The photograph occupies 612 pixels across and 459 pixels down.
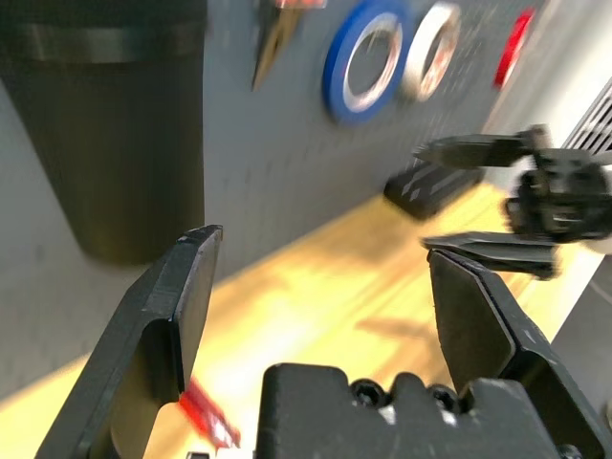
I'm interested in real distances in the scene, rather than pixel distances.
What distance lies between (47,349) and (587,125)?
39.23 inches

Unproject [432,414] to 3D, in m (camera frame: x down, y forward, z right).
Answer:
(0.029, 0.059, 0.020)

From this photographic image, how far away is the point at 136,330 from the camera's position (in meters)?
0.074

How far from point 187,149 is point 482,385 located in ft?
0.427

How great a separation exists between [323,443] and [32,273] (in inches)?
10.04

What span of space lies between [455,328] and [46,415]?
34.2 centimetres

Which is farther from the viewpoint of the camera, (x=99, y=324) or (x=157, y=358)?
(x=99, y=324)

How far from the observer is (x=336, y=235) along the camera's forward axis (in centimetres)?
47.7

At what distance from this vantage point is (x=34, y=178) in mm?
211

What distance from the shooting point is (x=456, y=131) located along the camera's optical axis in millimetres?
579

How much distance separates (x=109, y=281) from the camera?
0.934ft

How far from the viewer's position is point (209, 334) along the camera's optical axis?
0.375 m

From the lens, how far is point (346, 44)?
311 millimetres

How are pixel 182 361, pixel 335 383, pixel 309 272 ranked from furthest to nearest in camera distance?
pixel 309 272 > pixel 182 361 > pixel 335 383

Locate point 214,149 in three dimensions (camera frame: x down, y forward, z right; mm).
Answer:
(-62, 287, -68)

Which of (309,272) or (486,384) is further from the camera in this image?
(309,272)

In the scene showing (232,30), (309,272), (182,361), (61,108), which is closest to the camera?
(182,361)

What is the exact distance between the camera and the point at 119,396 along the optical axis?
64mm

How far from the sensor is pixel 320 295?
1.351ft

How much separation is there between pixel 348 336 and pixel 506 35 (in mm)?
471

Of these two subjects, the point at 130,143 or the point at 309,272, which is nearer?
the point at 130,143

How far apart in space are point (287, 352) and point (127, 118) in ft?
0.935

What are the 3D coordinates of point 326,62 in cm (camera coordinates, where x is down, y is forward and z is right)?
(-14.2, 31.8, 1.8)
